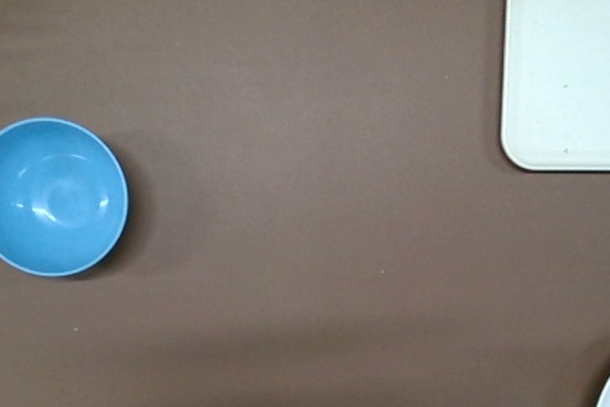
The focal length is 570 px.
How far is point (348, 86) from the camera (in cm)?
52.7
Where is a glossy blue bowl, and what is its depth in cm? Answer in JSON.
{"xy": [48, 191], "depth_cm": 51.7}
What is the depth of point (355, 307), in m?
0.550
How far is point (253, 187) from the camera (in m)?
0.535
